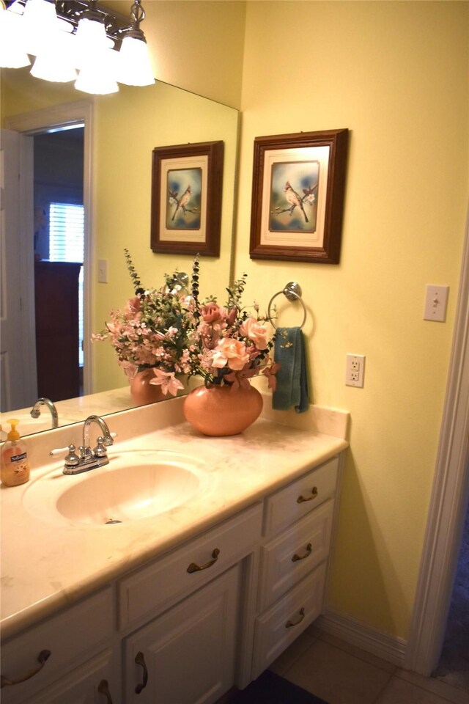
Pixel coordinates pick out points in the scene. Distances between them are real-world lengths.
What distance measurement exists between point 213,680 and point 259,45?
83.6 inches

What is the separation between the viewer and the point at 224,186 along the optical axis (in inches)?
81.4

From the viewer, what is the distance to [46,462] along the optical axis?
1508 millimetres

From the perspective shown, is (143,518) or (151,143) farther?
(151,143)

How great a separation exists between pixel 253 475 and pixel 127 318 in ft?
2.13

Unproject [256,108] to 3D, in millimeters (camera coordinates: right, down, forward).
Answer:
(84, -918, 2012)

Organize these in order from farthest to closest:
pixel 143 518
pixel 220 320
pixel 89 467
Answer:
pixel 220 320 > pixel 89 467 > pixel 143 518

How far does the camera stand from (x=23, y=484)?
1371 mm

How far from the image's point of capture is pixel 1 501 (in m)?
1.27

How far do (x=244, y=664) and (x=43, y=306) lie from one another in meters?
1.21

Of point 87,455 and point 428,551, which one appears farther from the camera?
point 428,551

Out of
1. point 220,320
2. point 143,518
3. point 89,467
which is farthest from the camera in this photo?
point 220,320

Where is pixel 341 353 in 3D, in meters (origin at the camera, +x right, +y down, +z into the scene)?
(0.38, 0.01, 1.90)

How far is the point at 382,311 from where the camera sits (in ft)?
5.89

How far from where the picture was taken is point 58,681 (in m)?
1.03

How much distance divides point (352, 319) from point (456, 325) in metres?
0.35

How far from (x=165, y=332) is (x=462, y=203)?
1.02 m

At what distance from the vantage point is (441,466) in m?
1.74

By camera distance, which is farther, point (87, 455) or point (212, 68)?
point (212, 68)

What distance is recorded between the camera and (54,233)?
4.85 ft

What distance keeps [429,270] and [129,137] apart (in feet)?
3.41

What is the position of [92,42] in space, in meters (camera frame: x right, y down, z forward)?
(-0.40, -0.88, 1.51)

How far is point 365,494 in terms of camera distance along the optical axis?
1920mm
